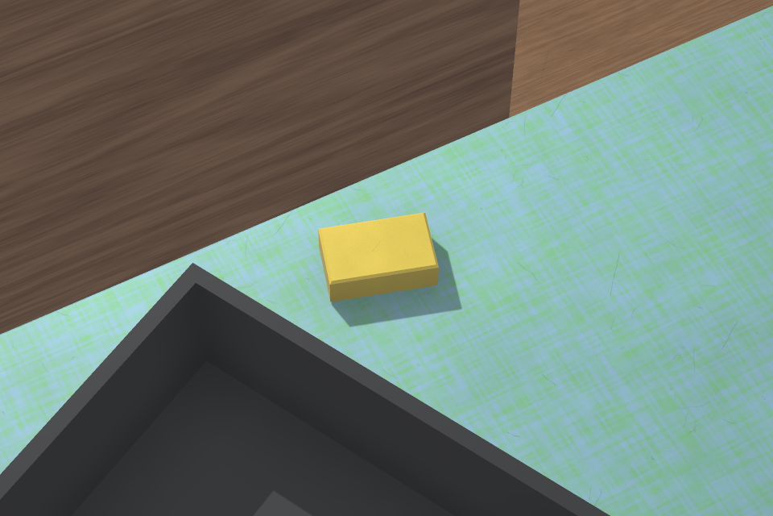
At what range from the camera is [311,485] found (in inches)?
37.09

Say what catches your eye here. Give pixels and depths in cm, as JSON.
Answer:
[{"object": "block", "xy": [378, 256], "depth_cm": 99.8}]

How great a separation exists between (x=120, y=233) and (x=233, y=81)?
0.166m

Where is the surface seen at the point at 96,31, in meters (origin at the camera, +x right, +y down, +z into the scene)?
(-0.200, -0.156, 1.336)

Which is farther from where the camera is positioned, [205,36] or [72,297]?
[72,297]

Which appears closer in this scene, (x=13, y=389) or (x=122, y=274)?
(x=13, y=389)

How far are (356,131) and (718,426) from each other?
673mm

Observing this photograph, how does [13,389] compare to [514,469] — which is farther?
[13,389]

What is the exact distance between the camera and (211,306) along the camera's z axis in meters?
0.930

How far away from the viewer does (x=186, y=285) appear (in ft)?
3.021

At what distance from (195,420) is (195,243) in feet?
2.098

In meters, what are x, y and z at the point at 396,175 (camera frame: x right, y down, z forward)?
(0.005, -0.045, 1.051)

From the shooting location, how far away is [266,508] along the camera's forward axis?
0.935 m

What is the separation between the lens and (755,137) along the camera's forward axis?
1.066 meters

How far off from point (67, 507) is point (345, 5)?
621 millimetres

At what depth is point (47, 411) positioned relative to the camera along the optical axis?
96.8 cm

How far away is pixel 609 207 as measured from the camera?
1039mm

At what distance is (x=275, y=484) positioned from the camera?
3.091 ft
